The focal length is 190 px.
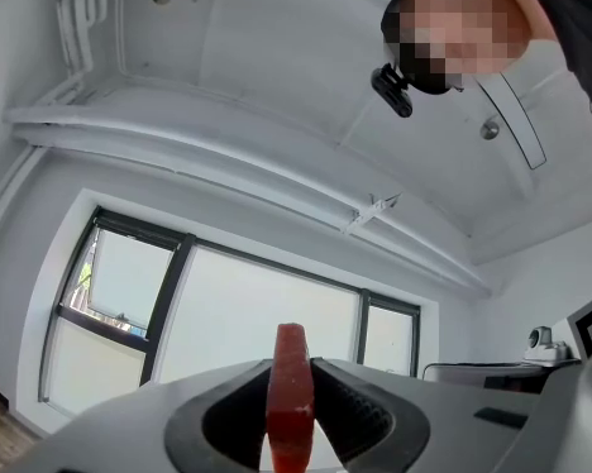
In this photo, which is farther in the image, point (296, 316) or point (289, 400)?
point (296, 316)

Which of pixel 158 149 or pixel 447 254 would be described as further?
pixel 447 254

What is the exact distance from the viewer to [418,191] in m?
2.218

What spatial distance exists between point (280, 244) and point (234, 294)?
53.8cm

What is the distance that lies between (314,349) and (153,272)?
4.849 feet

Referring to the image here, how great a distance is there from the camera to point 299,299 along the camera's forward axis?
157.7 centimetres

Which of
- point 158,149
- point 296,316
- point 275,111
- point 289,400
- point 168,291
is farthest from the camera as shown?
point 275,111

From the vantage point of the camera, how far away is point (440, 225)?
7.215ft

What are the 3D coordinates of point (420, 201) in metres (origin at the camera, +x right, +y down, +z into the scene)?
(1.553, -0.475, 2.182)

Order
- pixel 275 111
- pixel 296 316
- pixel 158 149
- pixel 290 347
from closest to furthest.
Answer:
pixel 290 347 < pixel 158 149 < pixel 296 316 < pixel 275 111

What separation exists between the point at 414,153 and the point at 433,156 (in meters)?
0.227

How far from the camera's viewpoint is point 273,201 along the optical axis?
4.027 ft

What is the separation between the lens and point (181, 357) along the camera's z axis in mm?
1070

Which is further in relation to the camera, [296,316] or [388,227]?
[296,316]

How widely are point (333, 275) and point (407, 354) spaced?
1.375 metres

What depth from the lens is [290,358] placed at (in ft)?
0.289

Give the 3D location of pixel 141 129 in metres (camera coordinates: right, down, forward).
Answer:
(-0.799, -0.595, 0.796)

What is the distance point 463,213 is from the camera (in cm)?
233.5

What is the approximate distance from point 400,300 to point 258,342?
61.57 inches

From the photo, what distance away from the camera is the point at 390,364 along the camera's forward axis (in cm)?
160.2

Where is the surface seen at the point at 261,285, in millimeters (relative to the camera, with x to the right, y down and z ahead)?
(-285, 395, 1506)

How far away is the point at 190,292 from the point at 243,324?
1.555 ft

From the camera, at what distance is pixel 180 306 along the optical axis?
1.212 meters
